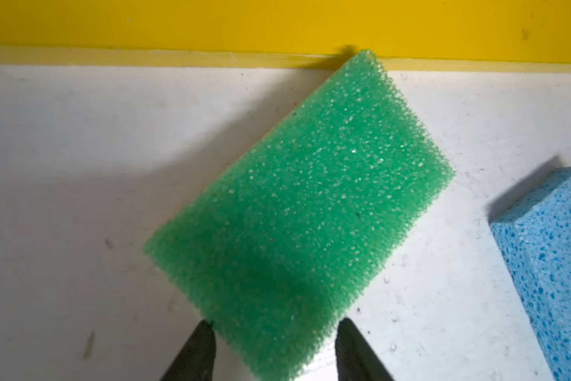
- If motion from the green sponge @ (272, 252)'s position to the blue sponge @ (555, 234)'s position continued one more equal step, would it end up to the left or right of the blue sponge @ (555, 234)?
- Right
- If the camera pans right, will the blue sponge @ (555, 234) drift toward the middle of the frame?
- Yes
- A helper must lay a rope straight from the camera to one object. Which requires the longest rope, the blue sponge @ (555, 234) or the green sponge @ (272, 252)?
- The blue sponge
